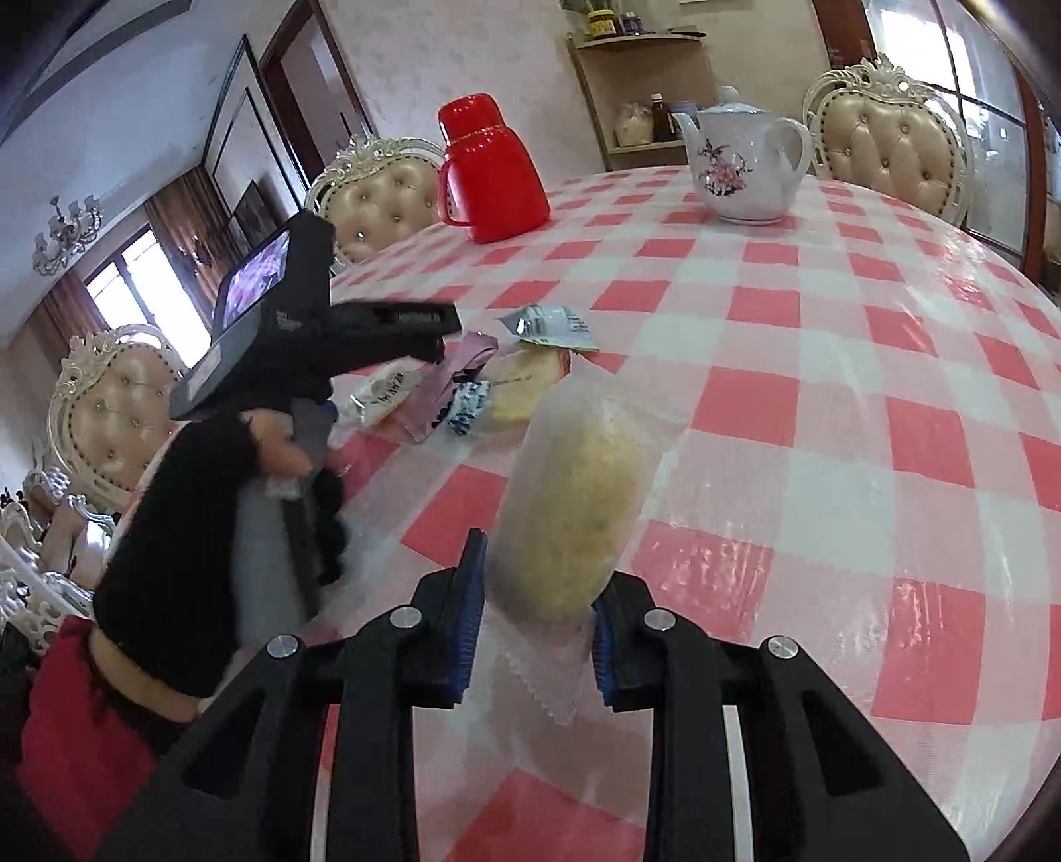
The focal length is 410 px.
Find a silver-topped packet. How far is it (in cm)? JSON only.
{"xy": [550, 325], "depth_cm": 25.4}
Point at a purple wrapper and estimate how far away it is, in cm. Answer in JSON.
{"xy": [458, 370], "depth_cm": 26.0}
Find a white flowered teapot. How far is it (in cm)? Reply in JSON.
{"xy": [745, 166], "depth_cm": 31.6}
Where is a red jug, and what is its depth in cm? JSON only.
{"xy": [494, 178], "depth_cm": 48.8}
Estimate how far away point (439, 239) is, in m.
0.70
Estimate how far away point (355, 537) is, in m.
0.21
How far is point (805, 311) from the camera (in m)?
0.24
